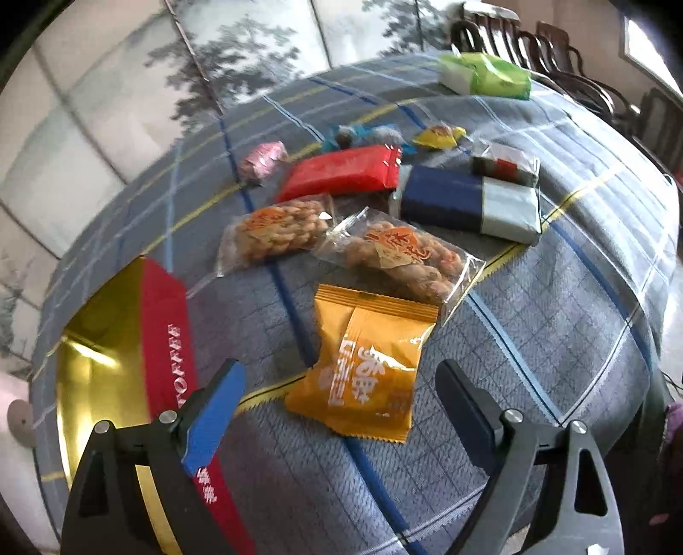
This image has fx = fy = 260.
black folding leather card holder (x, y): Black folding leather card holder not found.
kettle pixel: No kettle visible.
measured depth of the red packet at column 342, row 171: 0.202 meters.
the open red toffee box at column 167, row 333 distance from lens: 0.145 meters.
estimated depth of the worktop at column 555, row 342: 0.118 meters.
